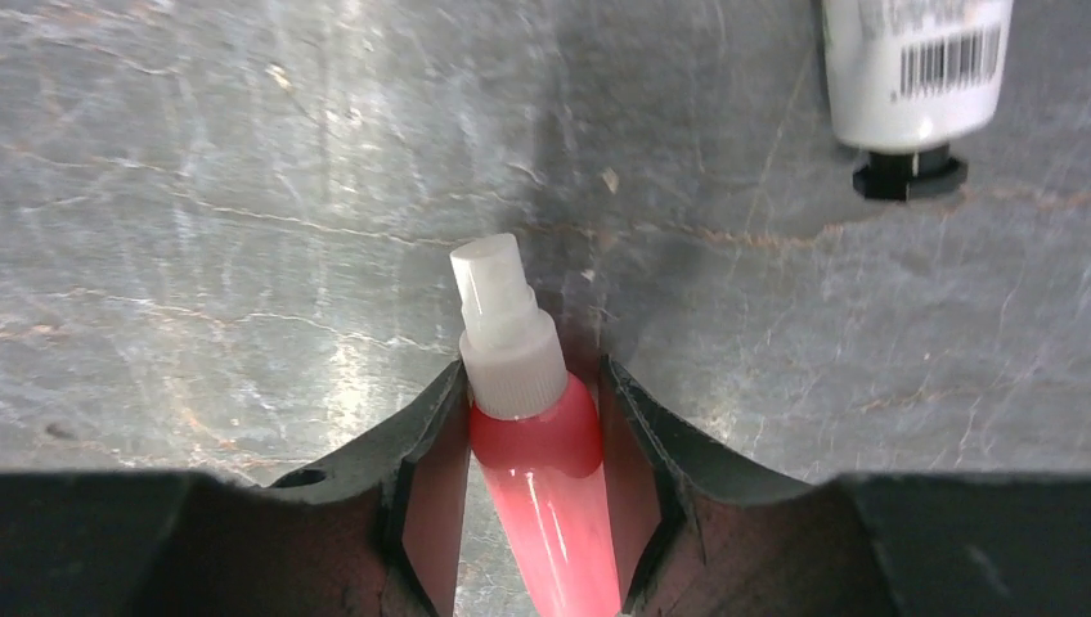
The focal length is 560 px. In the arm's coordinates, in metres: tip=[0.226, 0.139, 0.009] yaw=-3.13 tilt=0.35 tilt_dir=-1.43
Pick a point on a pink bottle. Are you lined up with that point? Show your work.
Pink bottle: at (535, 437)
Going straight down, the gripper lands at: (536, 372)
Gap right in the picture: about 0.001 m
Gap up in the picture: about -0.001 m
Picture right, in the arm's axes = (cos(yaw), sin(yaw)) = (cos(-3.13), sin(-3.13)) = (-1.000, -0.012)
Picture up, in the arm's axes = (-sin(yaw), cos(yaw)) = (0.012, -1.000)
Move = gap right * picture right + gap up * picture up = 0.001 * (-1.000, -0.012) + (-0.001) * (0.012, -1.000) = (-0.001, 0.001) m
Goal = tip + move = (0.226, 0.139) + (-0.001, 0.001) = (0.225, 0.140) m
Length of the move = sqrt((-0.001)^2 + 0.001^2) = 0.001 m
Lined up (within 0.02 m)? 0.001 < 0.02, so yes
